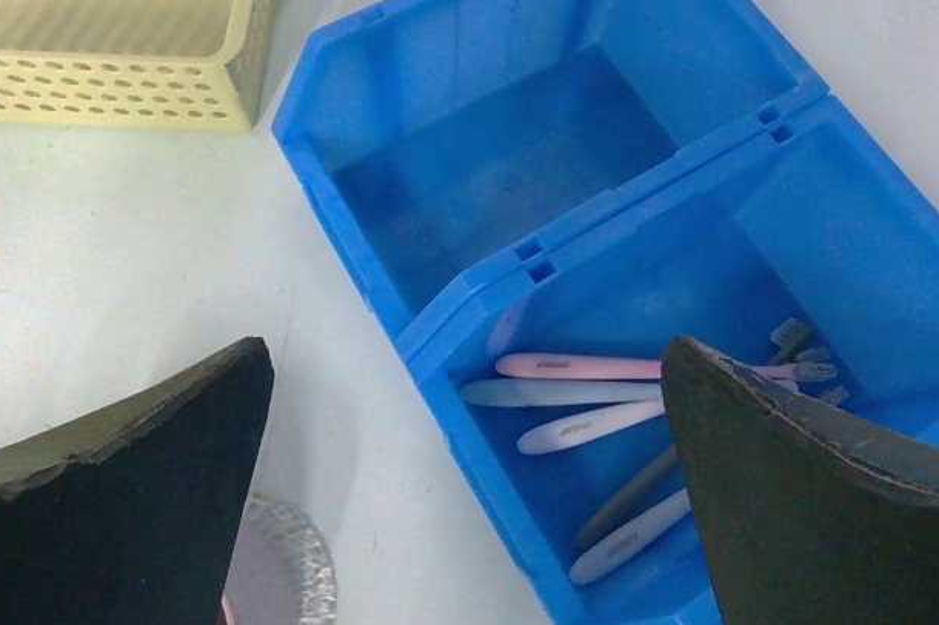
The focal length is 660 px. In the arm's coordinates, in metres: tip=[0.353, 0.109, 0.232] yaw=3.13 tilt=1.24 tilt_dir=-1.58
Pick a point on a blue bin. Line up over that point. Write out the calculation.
Blue bin: pixel (576, 66)
Spot straight below the gripper: (465, 438)
Offset right in the image ≈ 0.072 m
Offset up in the image ≈ 0.247 m
Image right, in the arm's axes = (cos(yaw), sin(yaw)) = (cos(3.13), sin(3.13)) = (-1.000, 0.012)
Image up, in the arm's axes = (-sin(yaw), cos(yaw)) = (-0.012, -1.000)
Move = offset right × image right + offset up × image up = 0.072 × (-1.000, 0.012) + 0.247 × (-0.012, -1.000) = (-0.075, -0.246) m
Goal = tip + move = (0.353, 0.109) + (-0.075, -0.246) = (0.278, -0.137) m
Length of the move = √((-0.075)² + (-0.246)²) = 0.257 m
Lined up to begin with (within 0.02 m)? 0.257 ≥ 0.02, so no
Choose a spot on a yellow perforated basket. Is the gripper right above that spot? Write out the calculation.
Yellow perforated basket: pixel (73, 13)
Spot straight below the gripper: (465, 438)
Offset right in the image ≈ -0.267 m
Offset up in the image ≈ 0.284 m
Image right, in the arm's axes = (cos(yaw), sin(yaw)) = (cos(3.13), sin(3.13)) = (-1.000, 0.012)
Image up, in the arm's axes = (-sin(yaw), cos(yaw)) = (-0.012, -1.000)
Move = offset right × image right + offset up × image up = -0.267 × (-1.000, 0.012) + 0.284 × (-0.012, -1.000) = (0.264, -0.287) m
Goal = tip + move = (0.353, 0.109) + (0.264, -0.287) = (0.617, -0.178) m
Length of the move = √(0.264² + (-0.287)²) = 0.390 m
Lined up (within 0.02 m)? 0.390 ≥ 0.02, so no
